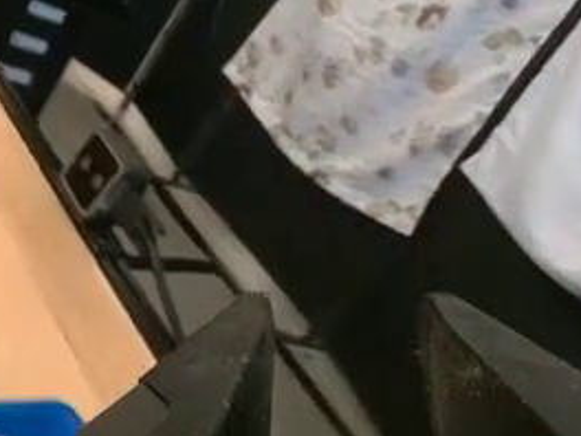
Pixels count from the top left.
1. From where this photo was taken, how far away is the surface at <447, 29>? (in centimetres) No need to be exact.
Approx. 241 cm.
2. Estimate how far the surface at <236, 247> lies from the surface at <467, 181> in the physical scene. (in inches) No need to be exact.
Approx. 44 in.
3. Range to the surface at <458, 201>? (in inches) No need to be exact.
Approx. 97 in.
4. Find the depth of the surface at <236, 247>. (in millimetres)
Approx. 3111 mm.
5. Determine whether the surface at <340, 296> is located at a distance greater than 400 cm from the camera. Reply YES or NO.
NO.
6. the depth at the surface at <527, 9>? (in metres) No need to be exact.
Approx. 2.22 m.
